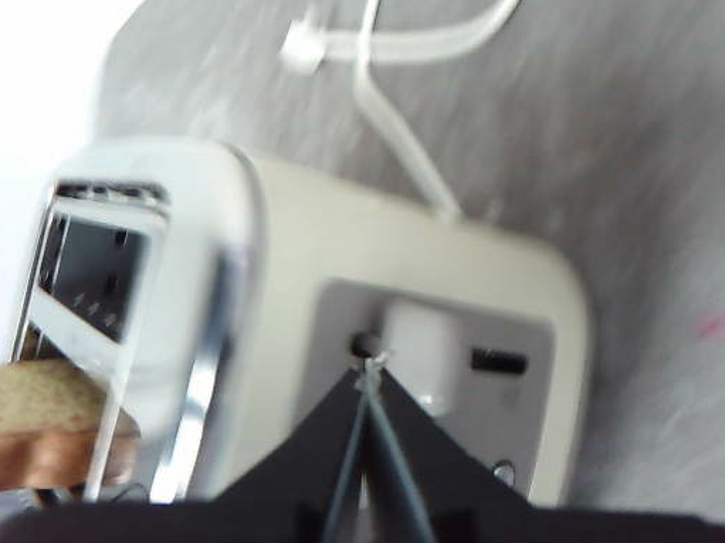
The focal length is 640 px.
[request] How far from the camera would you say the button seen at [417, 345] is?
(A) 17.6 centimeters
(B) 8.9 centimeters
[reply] A
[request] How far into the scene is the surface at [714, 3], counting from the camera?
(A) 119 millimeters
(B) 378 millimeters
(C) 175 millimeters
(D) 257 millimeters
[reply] D
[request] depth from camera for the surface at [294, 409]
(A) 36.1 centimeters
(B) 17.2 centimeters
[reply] B
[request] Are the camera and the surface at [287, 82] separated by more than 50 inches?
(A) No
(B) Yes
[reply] A
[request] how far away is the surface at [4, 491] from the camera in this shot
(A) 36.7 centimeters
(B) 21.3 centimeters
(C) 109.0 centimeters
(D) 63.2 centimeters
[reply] B
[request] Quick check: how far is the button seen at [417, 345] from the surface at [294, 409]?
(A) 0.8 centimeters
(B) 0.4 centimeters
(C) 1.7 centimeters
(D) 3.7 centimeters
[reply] D
